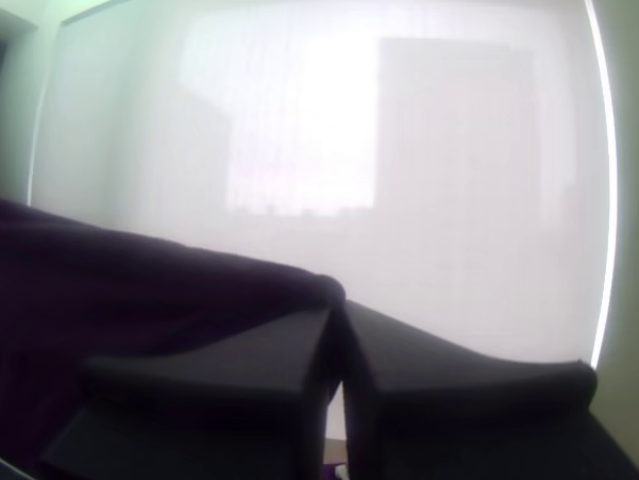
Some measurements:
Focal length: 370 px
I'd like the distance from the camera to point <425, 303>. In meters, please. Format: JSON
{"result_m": 0.660}
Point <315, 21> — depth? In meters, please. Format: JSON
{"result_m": 0.698}
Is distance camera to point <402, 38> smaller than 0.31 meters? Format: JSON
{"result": false}
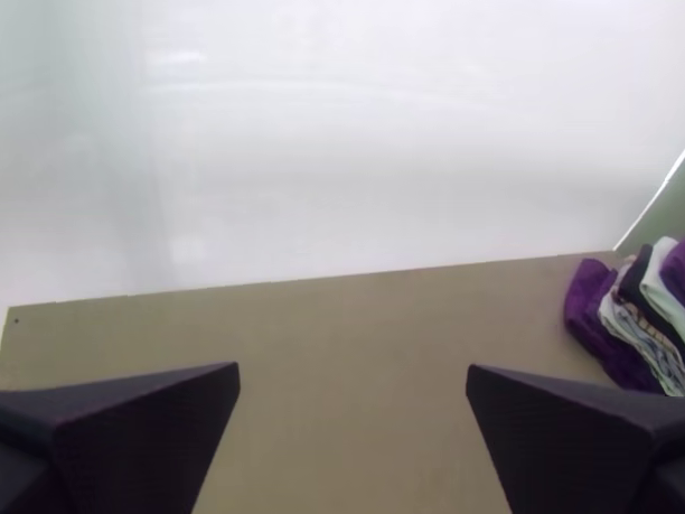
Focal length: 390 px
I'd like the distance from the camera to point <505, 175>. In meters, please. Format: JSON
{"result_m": 0.673}
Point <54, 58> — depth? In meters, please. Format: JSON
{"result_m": 0.319}
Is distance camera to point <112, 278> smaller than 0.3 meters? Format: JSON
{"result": false}
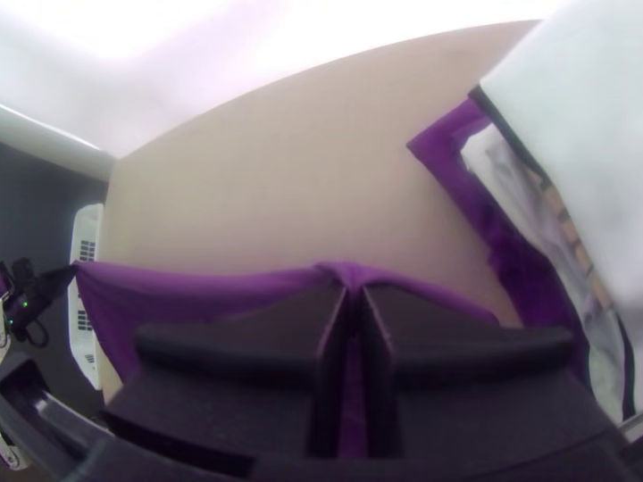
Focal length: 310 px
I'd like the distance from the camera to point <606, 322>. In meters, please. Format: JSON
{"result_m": 0.108}
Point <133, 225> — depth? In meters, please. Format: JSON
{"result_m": 0.569}
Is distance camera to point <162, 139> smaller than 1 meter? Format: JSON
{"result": true}
